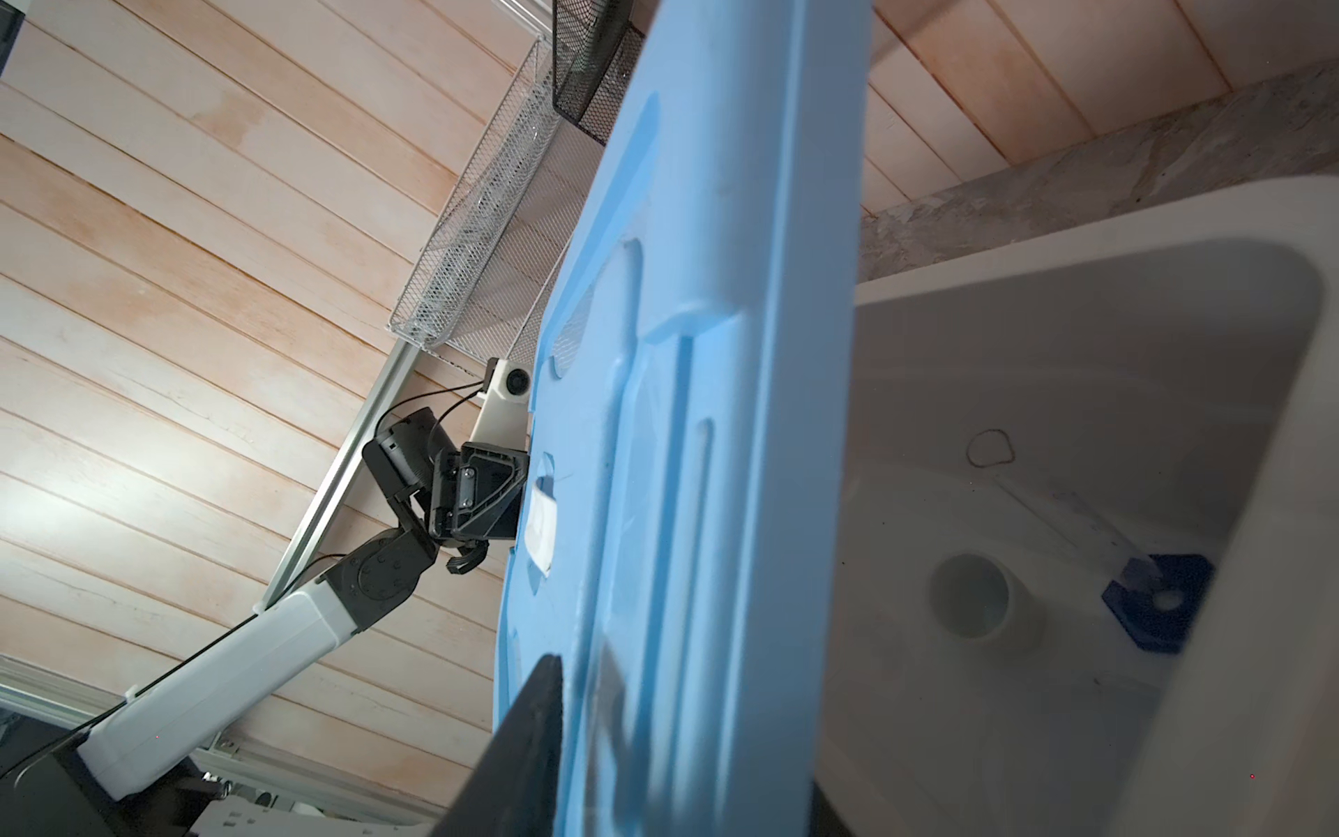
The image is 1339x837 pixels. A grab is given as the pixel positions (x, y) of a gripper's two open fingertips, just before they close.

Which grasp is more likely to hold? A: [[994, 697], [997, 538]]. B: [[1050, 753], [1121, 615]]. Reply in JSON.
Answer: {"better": "A", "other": "misses"}

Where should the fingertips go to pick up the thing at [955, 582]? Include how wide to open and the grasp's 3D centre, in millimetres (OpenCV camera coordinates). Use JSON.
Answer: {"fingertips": [[972, 670], [1027, 554]], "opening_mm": 65, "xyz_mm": [193, 100, 247]}

